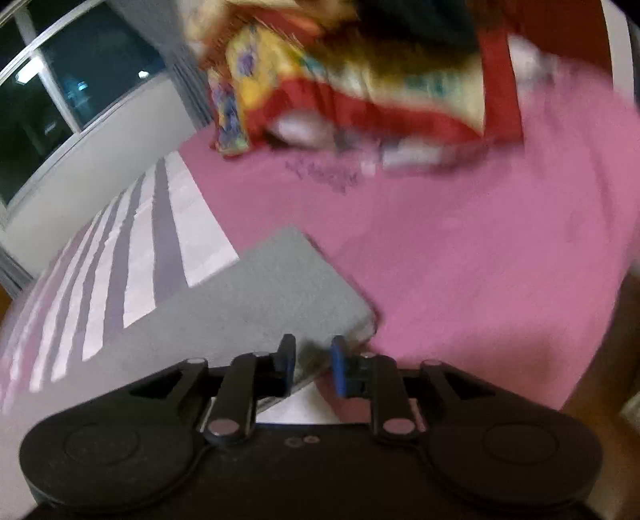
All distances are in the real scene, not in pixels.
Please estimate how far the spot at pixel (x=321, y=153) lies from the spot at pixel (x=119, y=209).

811 millimeters.

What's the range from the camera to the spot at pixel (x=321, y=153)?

415 millimeters.

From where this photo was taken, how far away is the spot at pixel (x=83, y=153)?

1352 millimeters.

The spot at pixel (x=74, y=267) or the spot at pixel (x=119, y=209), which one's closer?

The spot at pixel (x=74, y=267).

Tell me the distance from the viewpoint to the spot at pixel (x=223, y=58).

490 millimeters.

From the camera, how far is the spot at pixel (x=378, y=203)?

278 millimeters.

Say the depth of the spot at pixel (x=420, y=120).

287 millimeters.

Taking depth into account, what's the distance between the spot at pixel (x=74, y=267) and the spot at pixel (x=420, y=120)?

925 millimeters.

